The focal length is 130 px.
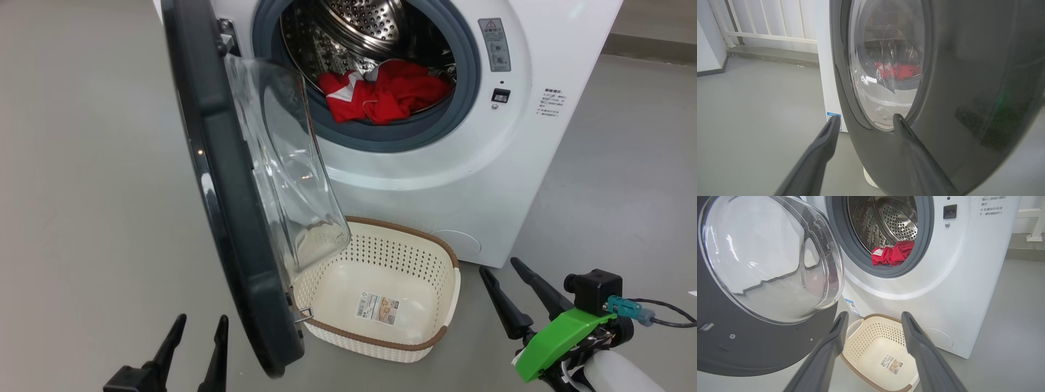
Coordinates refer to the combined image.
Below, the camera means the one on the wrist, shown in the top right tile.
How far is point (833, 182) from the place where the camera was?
19.04 inches

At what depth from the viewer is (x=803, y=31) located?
3.138ft

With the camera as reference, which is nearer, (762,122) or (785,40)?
(762,122)

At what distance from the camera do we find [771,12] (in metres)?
0.91

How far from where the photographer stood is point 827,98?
576 mm

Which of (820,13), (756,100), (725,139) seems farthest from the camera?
(756,100)

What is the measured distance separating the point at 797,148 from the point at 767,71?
2.754ft

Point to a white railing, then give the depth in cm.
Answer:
(768, 35), 99.0 cm

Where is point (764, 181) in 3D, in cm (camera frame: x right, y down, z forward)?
(-37.7, 31.0, 45.2)

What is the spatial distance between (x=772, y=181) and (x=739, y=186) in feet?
0.34

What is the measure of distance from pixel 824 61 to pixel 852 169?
1.428 feet

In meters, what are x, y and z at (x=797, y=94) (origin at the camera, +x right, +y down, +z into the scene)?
(-0.488, -0.003, 0.886)

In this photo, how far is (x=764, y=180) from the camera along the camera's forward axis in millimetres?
456

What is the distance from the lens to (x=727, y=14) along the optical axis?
0.92 meters

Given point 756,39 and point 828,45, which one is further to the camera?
point 756,39

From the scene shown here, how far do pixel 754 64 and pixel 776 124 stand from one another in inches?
32.75

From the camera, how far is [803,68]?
45.12 inches

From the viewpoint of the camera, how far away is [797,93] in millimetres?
894
